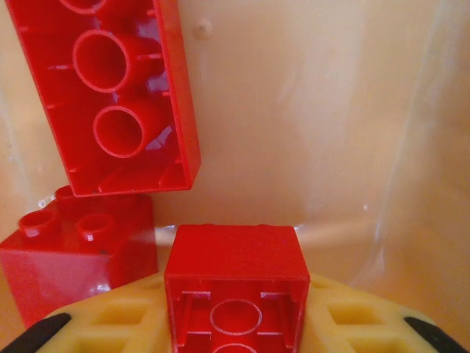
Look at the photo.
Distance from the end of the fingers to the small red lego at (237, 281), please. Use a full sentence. The straight-line distance between the gripper tips and the small red lego at (237, 281) is 24 millimetres.
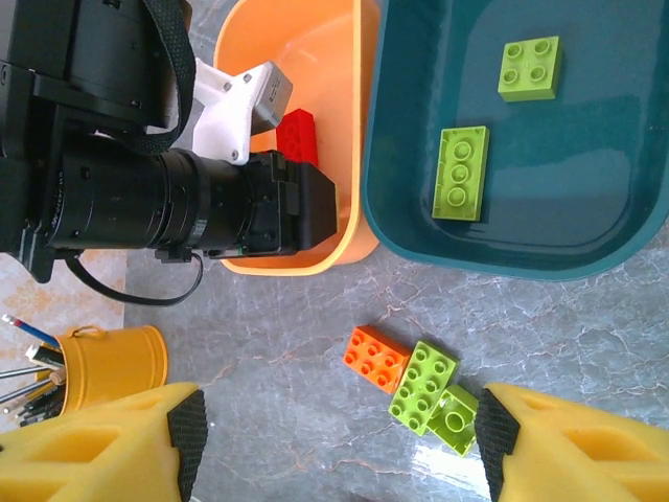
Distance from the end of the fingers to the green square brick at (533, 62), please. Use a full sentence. The straight-line distance between the gripper tips and the green square brick at (533, 62) is 248 millimetres.
